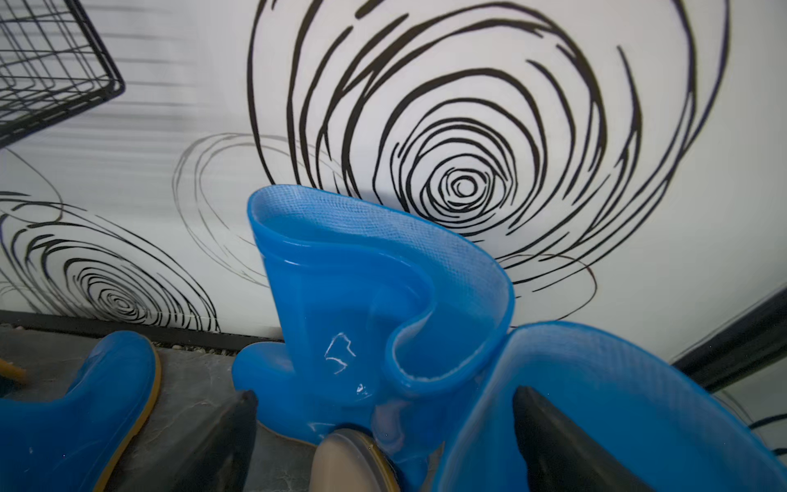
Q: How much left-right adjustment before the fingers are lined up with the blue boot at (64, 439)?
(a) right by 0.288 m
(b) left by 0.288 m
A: (b)
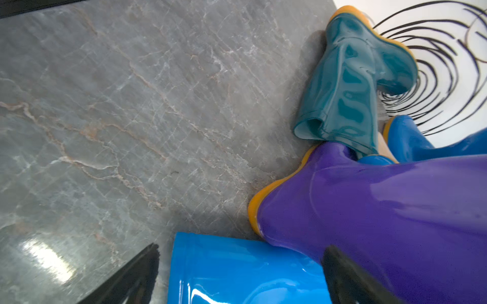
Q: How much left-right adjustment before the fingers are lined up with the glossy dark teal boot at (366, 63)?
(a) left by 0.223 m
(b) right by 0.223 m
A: (b)
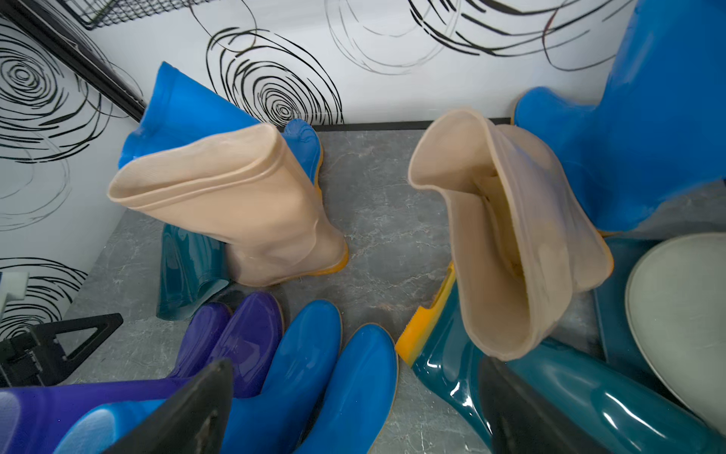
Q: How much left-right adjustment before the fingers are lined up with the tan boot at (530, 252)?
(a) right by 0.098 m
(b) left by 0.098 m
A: (a)
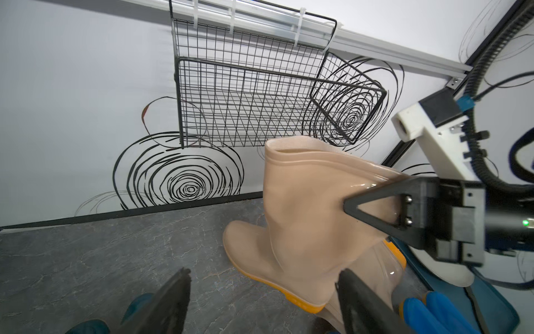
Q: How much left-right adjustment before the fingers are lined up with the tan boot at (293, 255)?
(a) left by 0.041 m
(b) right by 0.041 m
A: (b)
